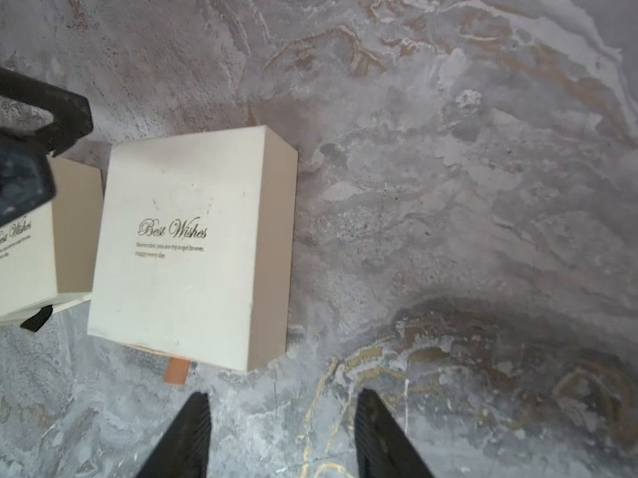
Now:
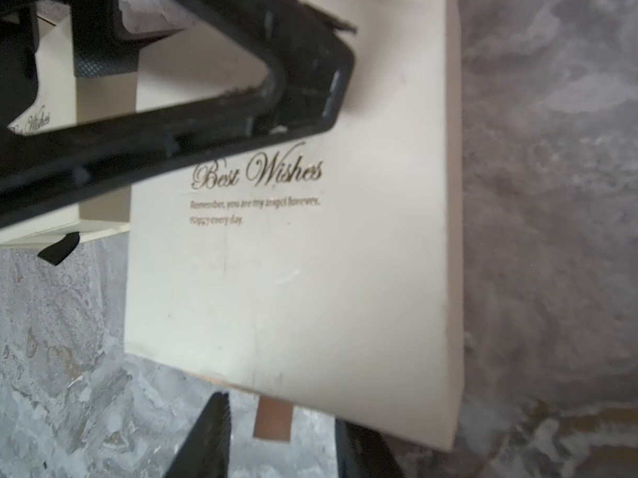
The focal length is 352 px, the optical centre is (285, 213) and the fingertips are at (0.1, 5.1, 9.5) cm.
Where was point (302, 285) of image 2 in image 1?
[192, 293]
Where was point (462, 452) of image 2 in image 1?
[305, 397]
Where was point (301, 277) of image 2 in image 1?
[192, 289]
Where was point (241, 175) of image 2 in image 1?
[166, 231]
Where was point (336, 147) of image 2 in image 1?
[213, 222]
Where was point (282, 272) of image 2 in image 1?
[183, 286]
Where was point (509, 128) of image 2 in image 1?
[308, 210]
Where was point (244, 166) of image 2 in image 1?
[168, 225]
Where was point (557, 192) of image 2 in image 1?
[331, 242]
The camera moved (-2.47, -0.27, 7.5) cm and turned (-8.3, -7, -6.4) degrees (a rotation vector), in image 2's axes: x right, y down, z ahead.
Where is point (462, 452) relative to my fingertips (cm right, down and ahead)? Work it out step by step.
In image 1: (305, 397)
Lens distortion: small
Corrected for the turn = (305, 397) rotated by (8.3, 7, 6.4) degrees = (329, 341)
Parallax in x = 329 - 462 = -133 px
Pixels from centre = 329 - 285 = 44 px
Depth = (focal length * move right - pixels from centre * move ahead) / parallax = (352 * (-2.47) - 44 * 7.5) / (-133) = (-869.44 - 330) / (-133) = -1199.44 / (-133) = 9.0 cm
Right of the camera: about 4.6 cm
Down from the camera: about 5.8 cm
From the fingertips = (right, down, depth) - fingertips = (4.6, 5.8, 9.0) - (0.1, 5.1, 9.5) = (4.5, 0.7, -0.5) cm
Would the fingertips close on that exact spot? maybe
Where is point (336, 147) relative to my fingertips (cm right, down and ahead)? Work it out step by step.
In image 1: (213, 222)
Lens distortion: small
Corrected for the turn = (213, 222) rotated by (8.3, 7, 6.4) degrees = (259, 165)
Parallax in x = 259 - 336 = -77 px
Pixels from centre = 259 - 285 = -26 px
Depth = (focal length * move right - pixels from centre * move ahead) / parallax = (352 * (-2.47) - (-26) * 7.5) / (-77) = (-869.44 - (-195)) / (-77) = -674.44 / (-77) = 8.8 cm
Right of the camera = (x - centre x) * depth / focal length = (336 - 285) * 8.8 / 352 = 1.3 cm
Down from the camera = (y - centre y) * depth / focal length = (147 - 213) * 8.8 / 352 = -1.7 cm
From the fingertips = (right, down, depth) - fingertips = (1.3, -1.7, 8.8) - (0.1, 5.1, 9.5) = (1.2, -6.8, -0.7) cm
Would the fingertips close on that exact spot? no
